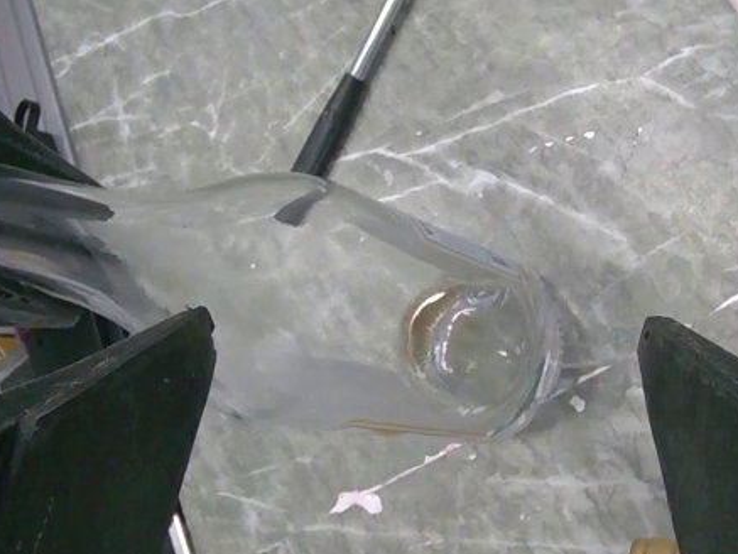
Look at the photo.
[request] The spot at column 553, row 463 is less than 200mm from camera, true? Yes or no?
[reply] No.
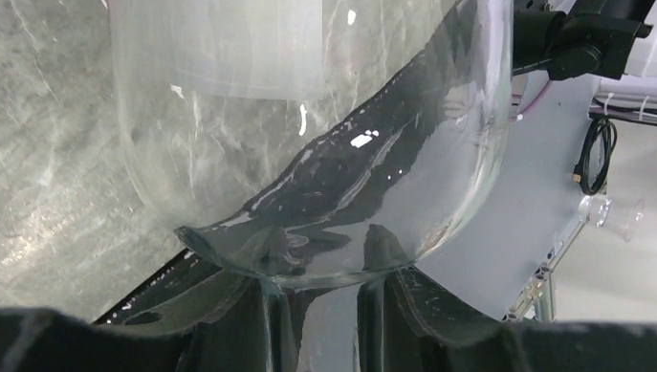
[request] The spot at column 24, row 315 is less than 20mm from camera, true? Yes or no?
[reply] No.
